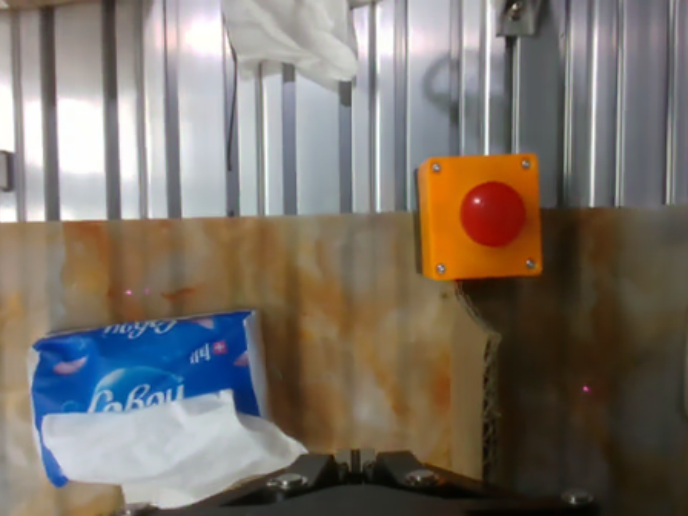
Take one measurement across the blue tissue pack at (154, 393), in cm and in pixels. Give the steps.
Physical span ≈ 14.1 cm
Edge pixels: (34, 414), (262, 375)
Apparent span = √((262 − 34)² + (414 − 375)²) = 231 px
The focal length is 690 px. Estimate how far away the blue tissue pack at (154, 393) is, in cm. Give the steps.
Distance = focal length × physical span ÷ apparent span = 690 × 14.1 ÷ 231 = 42.1 cm
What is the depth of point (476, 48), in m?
0.499
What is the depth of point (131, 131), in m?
0.476
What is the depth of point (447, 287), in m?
0.505
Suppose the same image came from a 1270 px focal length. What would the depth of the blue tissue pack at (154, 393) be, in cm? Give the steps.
Distance = focal length × physical span ÷ apparent span = 1270 × 14.1 ÷ 231 = 77.5 cm
